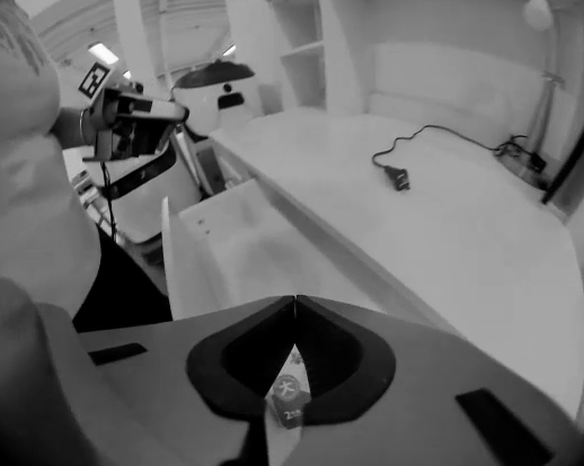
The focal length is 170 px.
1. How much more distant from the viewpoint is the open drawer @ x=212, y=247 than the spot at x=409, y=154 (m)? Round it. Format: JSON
{"answer_m": 0.07}
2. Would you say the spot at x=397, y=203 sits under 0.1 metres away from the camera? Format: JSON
{"answer": false}
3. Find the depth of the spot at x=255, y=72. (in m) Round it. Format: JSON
{"answer_m": 0.99}
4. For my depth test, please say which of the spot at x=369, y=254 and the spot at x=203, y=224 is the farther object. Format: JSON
{"answer": "spot at x=203, y=224"}
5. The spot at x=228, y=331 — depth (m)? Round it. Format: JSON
{"answer_m": 0.07}
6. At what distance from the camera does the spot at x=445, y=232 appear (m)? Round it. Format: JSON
{"answer_m": 0.15}
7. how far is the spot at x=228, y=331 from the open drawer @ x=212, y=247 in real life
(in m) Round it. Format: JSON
{"answer_m": 0.30}
